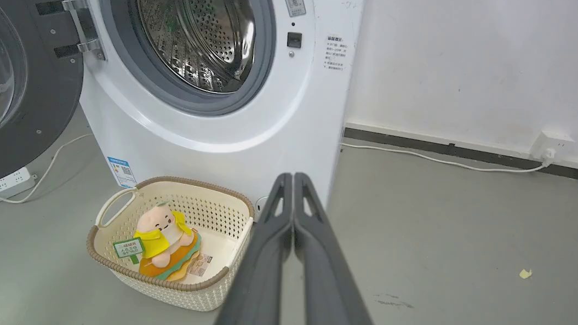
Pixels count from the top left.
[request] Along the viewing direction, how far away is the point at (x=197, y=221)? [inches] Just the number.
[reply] 26.9
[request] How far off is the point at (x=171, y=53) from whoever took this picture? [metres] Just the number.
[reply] 0.593
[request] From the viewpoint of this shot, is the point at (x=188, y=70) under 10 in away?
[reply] No
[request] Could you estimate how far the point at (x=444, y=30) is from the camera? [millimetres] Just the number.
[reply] 783
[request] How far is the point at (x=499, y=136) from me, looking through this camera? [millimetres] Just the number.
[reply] 918
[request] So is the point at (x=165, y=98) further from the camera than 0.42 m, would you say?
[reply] Yes
